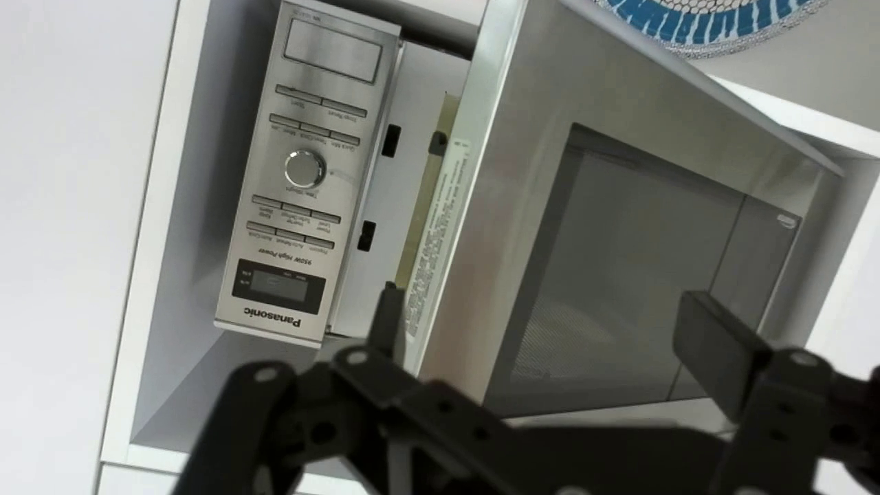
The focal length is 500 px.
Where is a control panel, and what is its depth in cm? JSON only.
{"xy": [303, 171], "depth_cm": 36.7}
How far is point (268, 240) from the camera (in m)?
0.385
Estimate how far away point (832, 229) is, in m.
0.446
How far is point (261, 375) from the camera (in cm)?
10.5
